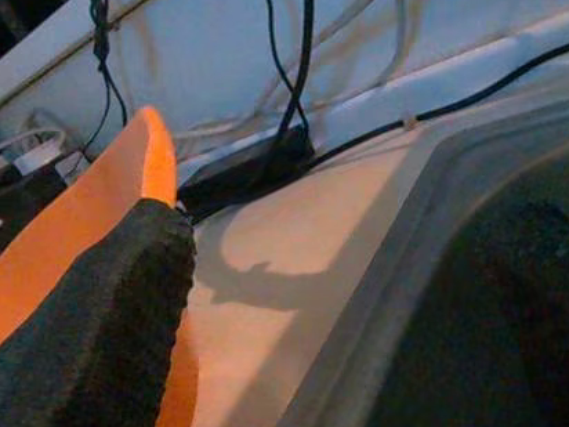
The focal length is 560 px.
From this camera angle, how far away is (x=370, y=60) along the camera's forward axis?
446mm

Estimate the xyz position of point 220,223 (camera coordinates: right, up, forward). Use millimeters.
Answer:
(-56, -8, 485)

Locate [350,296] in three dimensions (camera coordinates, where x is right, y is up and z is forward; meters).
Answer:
(0.033, -0.042, 0.281)

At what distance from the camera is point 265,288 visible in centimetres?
33.9

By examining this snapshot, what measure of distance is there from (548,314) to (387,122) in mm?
385

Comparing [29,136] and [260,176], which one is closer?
[260,176]

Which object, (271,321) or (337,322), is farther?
(271,321)

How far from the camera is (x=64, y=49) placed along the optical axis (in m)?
0.595

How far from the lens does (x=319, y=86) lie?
18.88 inches

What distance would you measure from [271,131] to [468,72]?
0.188m

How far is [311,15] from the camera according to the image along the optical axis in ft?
1.194

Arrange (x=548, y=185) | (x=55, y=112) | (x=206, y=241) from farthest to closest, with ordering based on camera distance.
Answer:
(x=55, y=112) > (x=206, y=241) > (x=548, y=185)

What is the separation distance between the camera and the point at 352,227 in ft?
1.144

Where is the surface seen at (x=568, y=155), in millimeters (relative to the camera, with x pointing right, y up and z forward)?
(157, 32, 299)

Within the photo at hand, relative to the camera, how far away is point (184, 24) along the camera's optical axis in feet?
1.659

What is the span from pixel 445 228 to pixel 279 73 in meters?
0.233

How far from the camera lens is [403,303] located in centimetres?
25.1

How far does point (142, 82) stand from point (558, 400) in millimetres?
559

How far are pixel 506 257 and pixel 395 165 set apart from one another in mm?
312

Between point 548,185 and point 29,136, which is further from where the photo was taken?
point 29,136

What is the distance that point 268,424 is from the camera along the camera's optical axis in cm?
22.8

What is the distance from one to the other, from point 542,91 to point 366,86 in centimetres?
14.6

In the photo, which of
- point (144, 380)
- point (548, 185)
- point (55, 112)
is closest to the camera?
point (144, 380)
